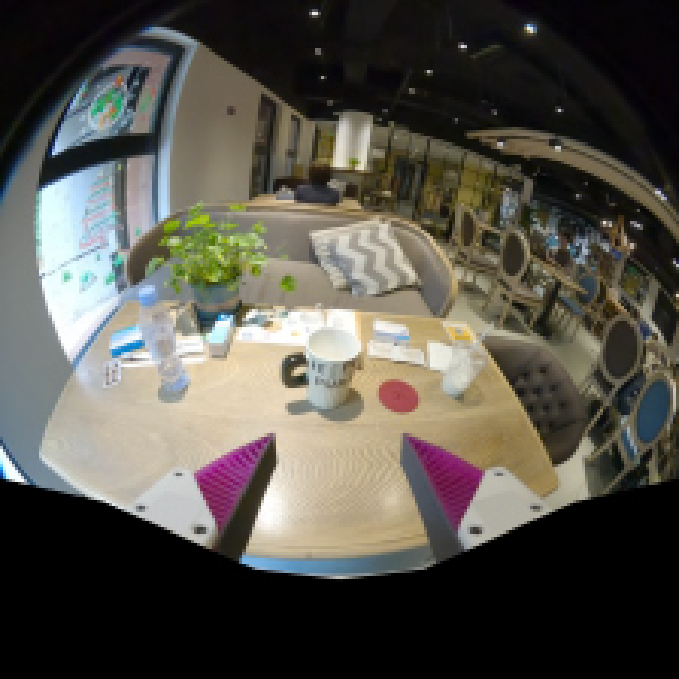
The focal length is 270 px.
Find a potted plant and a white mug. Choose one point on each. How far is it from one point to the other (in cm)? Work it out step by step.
Potted plant: at (213, 259), depth ≈ 52.3 cm
White mug: at (331, 371), depth ≈ 41.4 cm
Difference across the image ≈ 35.3 cm
Depth difference = 52.3 - 41.4 = 10.9 cm
Distance = √(difference across the image² + depth difference²) = √(35.3² + 10.9²) = 36.9 cm
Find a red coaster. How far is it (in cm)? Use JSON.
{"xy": [398, 395], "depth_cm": 53.6}
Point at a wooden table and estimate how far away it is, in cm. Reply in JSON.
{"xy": [304, 441], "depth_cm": 42.3}
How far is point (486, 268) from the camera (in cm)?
279.0
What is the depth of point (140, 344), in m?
0.514
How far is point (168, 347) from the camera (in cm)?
39.1
